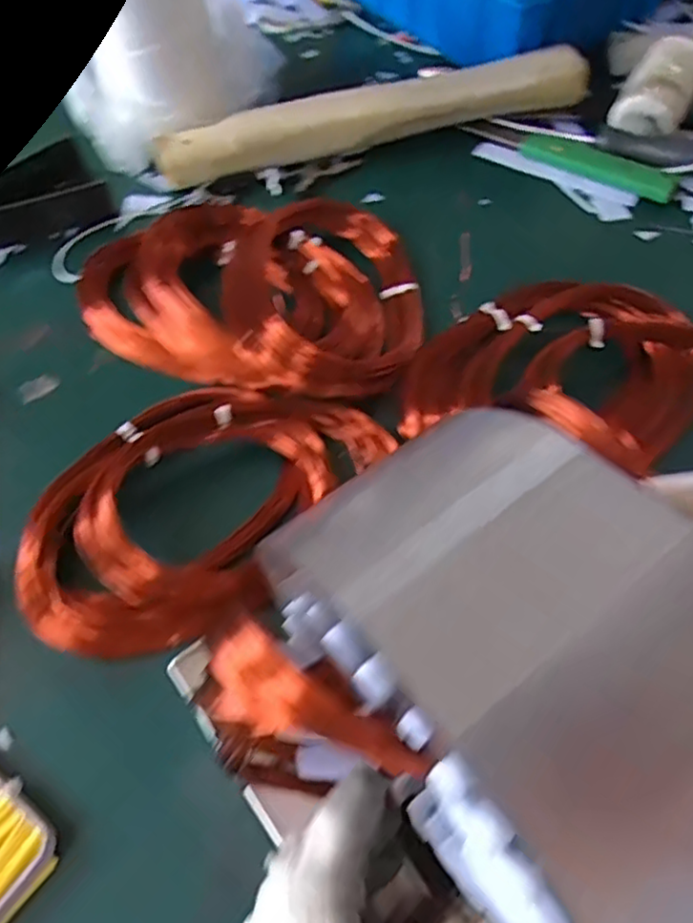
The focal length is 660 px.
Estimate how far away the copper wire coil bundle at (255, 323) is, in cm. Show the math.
Opposite edges: (81, 272), (422, 312)
Actual span: about 22.3 cm
Apparent span = sqrt((422 - 81)^2 + (312 - 272)^2) = 343 px
Depth = focal length * actual span / apparent span = 660 * 22.3 / 343 = 42.9 cm
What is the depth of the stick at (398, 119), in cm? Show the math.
Opposite edges: (155, 160), (589, 69)
Actual span: about 34.3 cm
Apparent span = sqrt((589 - 155)^2 + (160 - 69)^2) = 443 px
Depth = focal length * actual span / apparent span = 660 * 34.3 / 443 = 51.1 cm
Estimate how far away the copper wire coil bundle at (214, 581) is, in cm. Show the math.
Opposite edges: (56, 650), (307, 399)
Actual span: about 18.9 cm
Apparent span = sqrt((307 - 56)^2 + (650 - 399)^2) = 355 px
Depth = focal length * actual span / apparent span = 660 * 18.9 / 355 = 35.1 cm
